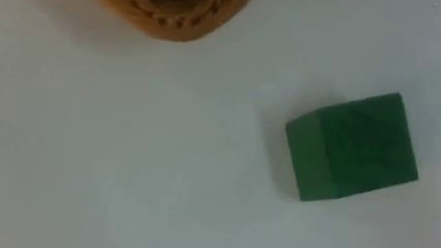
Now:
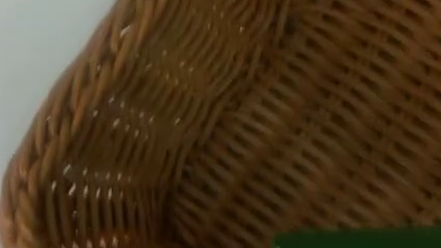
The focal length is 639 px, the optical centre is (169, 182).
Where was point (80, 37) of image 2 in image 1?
out of view
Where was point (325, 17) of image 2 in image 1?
out of view
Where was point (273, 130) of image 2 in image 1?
out of view
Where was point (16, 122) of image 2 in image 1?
out of view
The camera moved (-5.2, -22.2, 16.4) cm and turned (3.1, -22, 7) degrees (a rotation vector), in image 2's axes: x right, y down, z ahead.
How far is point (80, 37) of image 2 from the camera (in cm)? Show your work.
Same point in image 1: out of view, so can't triangulate
Depth ~ 26.7 cm
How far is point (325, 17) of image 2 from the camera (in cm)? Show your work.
Same point in image 1: out of view, so can't triangulate
Depth ~ 23.4 cm
